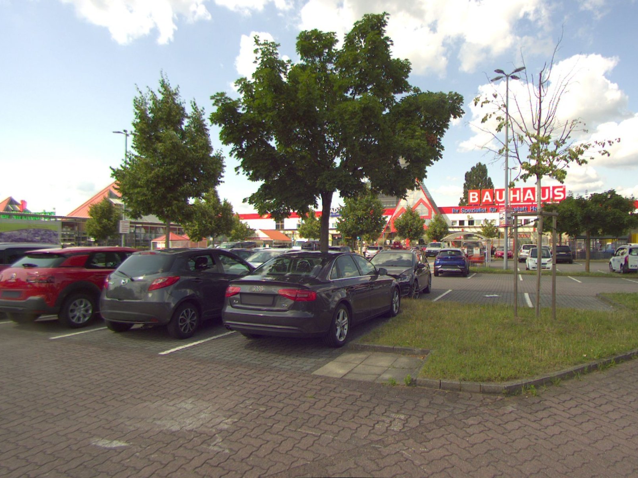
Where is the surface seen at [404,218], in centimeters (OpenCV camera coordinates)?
(951, -215, 4292)

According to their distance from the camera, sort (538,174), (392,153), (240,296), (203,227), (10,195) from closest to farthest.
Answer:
(240,296) < (538,174) < (392,153) < (203,227) < (10,195)

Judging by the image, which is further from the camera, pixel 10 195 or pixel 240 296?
pixel 10 195

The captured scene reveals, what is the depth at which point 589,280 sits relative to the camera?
17.0 metres

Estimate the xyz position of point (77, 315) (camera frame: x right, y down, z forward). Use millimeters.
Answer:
(-4515, 1386, 7713)

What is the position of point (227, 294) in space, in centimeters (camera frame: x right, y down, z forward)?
(-133, 78, 584)

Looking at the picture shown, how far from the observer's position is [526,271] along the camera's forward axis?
22.8 m

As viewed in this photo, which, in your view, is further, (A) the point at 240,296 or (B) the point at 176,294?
(B) the point at 176,294

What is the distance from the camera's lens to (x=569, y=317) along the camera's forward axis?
22.4 ft

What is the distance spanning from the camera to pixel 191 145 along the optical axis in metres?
12.6

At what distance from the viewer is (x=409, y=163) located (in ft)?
27.7

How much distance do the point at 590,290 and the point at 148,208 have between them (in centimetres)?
1512

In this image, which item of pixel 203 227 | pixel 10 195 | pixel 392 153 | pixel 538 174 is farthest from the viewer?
pixel 10 195

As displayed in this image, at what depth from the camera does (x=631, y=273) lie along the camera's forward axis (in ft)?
67.7

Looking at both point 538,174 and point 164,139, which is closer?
point 538,174

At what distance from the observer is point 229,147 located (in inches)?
369

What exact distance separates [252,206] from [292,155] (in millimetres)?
2051

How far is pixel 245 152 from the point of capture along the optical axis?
30.3ft

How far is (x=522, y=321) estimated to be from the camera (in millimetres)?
6521

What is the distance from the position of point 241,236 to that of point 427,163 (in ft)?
158

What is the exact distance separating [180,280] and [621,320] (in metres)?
7.76

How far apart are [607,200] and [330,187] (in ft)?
64.8

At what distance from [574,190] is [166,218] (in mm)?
22929
